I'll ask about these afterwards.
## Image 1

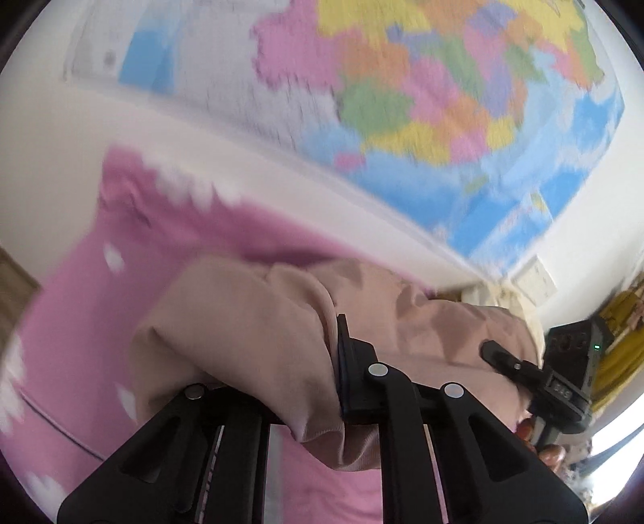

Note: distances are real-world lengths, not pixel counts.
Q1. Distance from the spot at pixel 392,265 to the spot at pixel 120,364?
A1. 0.377 m.

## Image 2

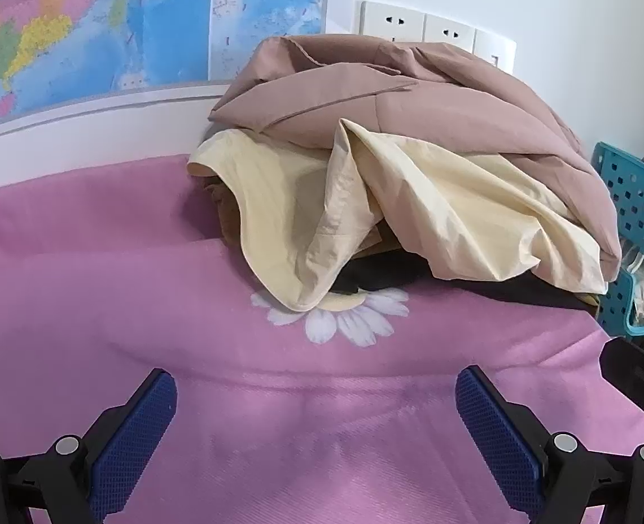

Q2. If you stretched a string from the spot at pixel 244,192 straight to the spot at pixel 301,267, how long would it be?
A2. 0.081 m.

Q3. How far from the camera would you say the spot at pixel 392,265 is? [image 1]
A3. 0.382 m.

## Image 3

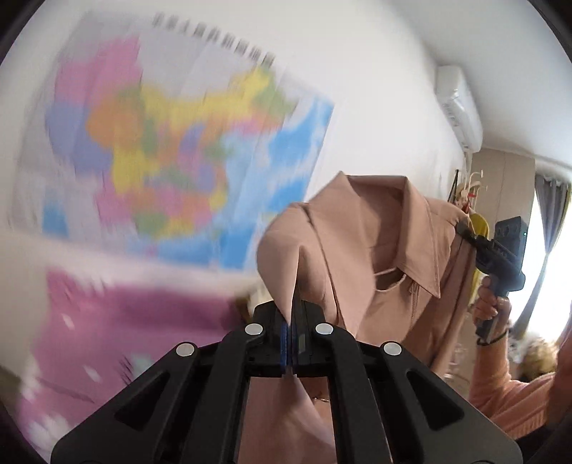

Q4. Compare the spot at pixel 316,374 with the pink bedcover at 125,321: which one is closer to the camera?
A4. The spot at pixel 316,374.

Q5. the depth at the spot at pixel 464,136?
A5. 1.078 m.

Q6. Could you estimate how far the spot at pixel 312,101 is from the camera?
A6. 0.600 m.

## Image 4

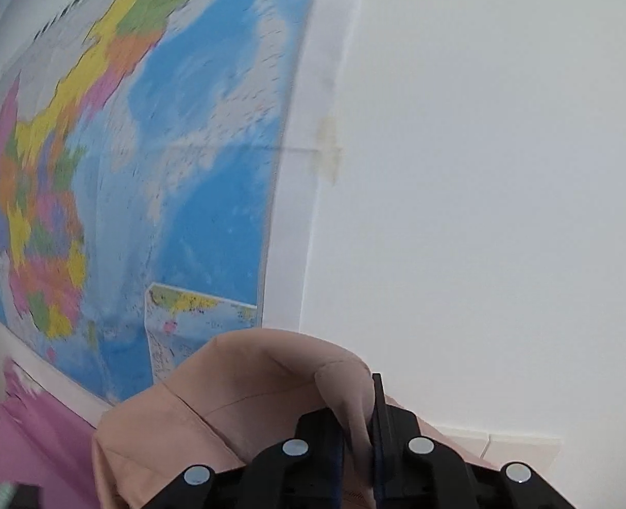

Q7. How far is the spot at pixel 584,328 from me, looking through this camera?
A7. 0.196 m.

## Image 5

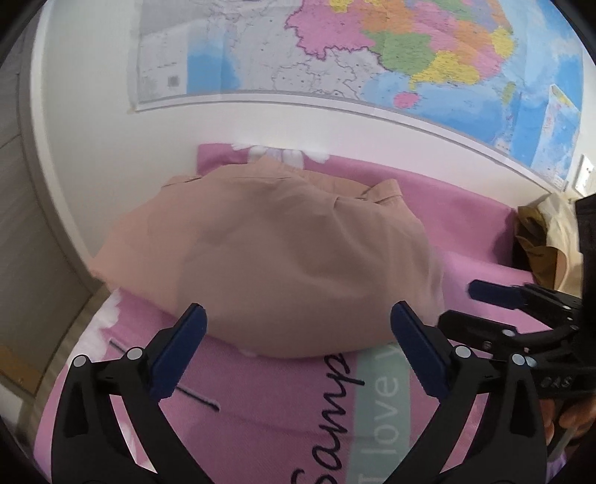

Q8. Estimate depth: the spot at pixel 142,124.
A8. 0.358 m.

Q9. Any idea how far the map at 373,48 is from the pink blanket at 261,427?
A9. 0.408 m.

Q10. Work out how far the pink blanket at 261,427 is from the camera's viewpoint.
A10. 0.122 m.

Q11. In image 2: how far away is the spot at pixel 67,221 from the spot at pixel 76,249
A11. 0.038 m.

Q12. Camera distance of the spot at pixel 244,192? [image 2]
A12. 0.284 m.

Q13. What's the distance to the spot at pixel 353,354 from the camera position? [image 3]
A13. 0.064 m.

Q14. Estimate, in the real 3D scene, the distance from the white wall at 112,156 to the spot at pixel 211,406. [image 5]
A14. 0.622 m.

